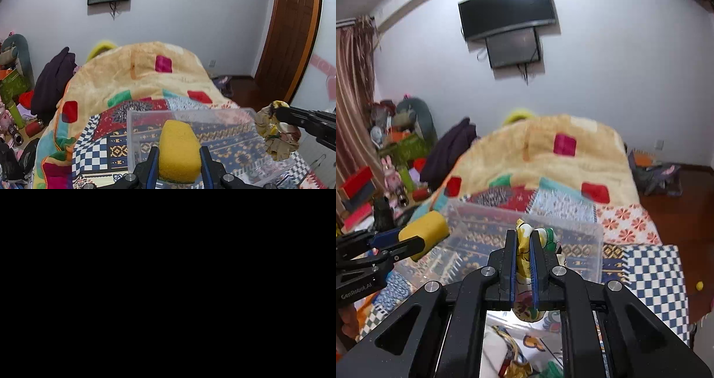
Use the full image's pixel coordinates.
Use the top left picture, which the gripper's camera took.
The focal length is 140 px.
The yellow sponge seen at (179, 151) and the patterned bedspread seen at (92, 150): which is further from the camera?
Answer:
The patterned bedspread
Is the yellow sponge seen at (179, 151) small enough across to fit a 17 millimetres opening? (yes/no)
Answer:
No
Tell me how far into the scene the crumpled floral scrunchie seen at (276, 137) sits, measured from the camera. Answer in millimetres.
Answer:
Approx. 148 millimetres
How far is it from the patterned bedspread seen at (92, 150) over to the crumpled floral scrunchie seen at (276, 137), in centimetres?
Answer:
Approx. 30 centimetres
